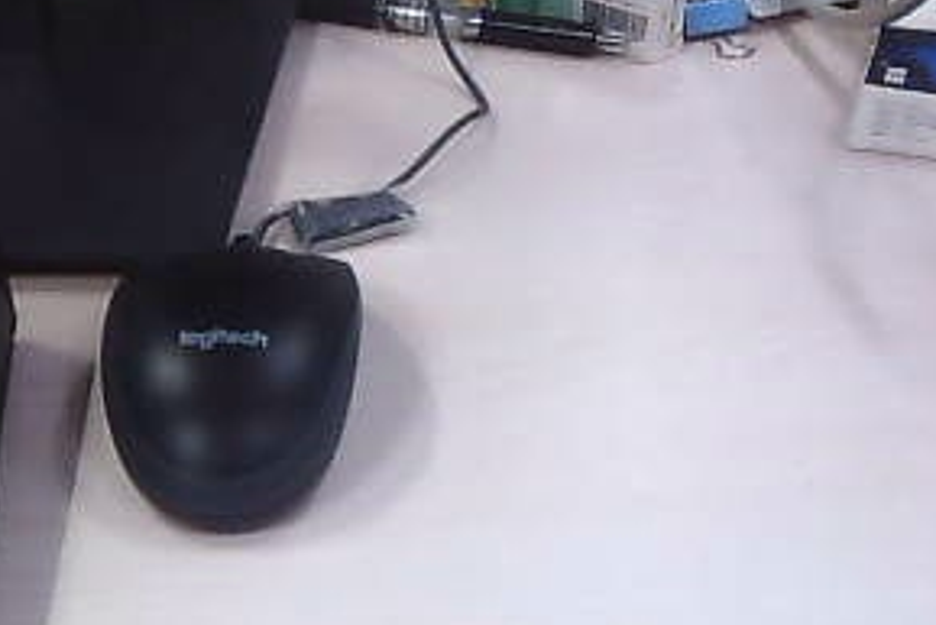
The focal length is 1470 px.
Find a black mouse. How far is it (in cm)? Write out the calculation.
Position in the image: (231, 341)
Edge pixels: (101, 362), (346, 407)
Size in the image = √((346 − 101)² + (407 − 362)²) = 249 px
True size ≈ 5.8 cm
Distance = focal length × true size / size in the image = 1470 × 5.8 / 249 = 34.2 cm
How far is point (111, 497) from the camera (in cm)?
34.3
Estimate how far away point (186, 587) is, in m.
0.317
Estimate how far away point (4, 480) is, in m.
0.349
